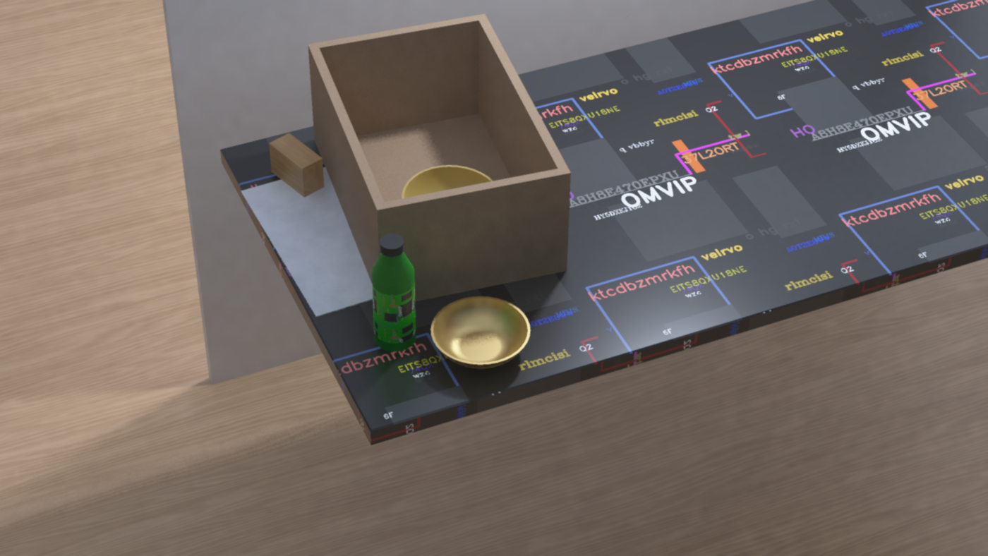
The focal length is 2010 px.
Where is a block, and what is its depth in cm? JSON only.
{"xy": [296, 165], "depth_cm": 281.3}
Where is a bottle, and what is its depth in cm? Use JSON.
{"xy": [393, 296], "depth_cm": 254.5}
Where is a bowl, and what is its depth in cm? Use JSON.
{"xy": [480, 331], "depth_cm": 263.2}
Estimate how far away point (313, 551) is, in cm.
321.2
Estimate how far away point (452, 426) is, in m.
3.420
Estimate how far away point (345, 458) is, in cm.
336.3
